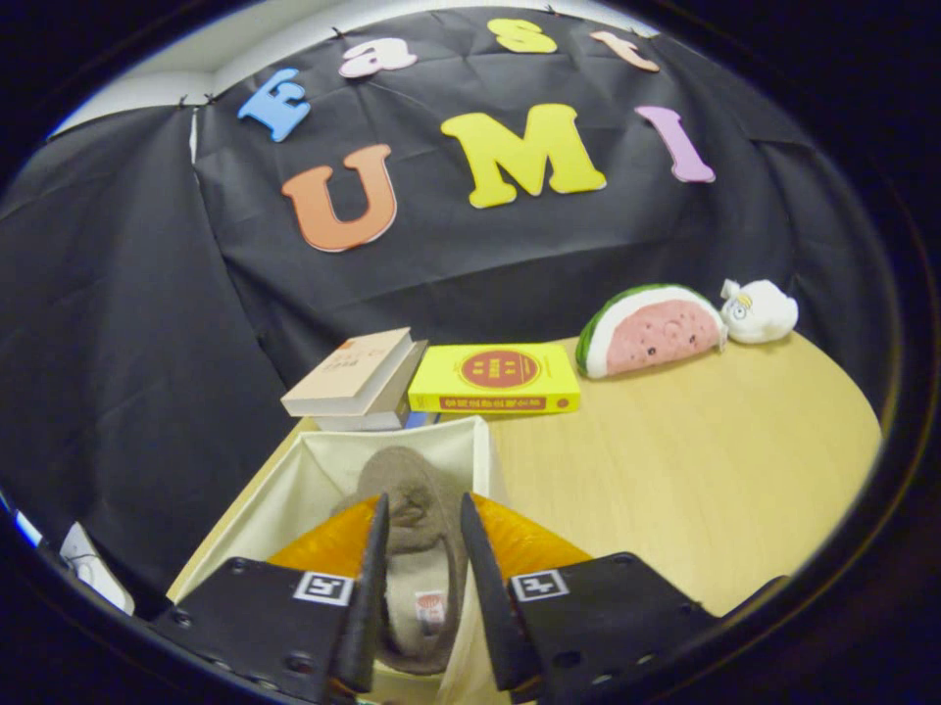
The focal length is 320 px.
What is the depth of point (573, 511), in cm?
29.0
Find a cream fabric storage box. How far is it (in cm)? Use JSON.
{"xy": [312, 478], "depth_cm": 31.0}
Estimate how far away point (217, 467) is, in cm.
73.6
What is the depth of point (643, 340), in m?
0.458
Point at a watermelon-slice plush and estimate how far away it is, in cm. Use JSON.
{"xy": [656, 326], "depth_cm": 44.7}
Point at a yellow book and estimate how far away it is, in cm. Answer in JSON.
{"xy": [508, 378], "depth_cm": 51.3}
